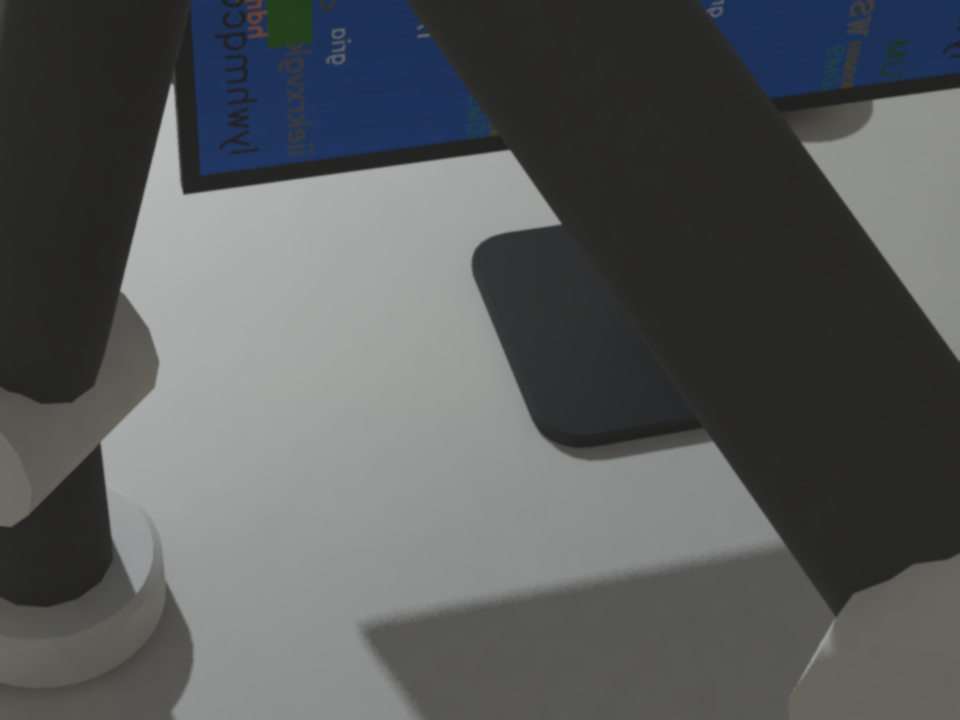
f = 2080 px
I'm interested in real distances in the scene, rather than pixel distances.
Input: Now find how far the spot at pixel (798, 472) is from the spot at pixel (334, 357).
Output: 64.6 cm
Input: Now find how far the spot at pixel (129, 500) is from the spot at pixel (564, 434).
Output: 23.2 cm
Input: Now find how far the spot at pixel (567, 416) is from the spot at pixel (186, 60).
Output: 28.6 cm
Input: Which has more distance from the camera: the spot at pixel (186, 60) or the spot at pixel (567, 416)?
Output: The spot at pixel (567, 416)
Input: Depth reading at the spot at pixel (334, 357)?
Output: 113.8 cm
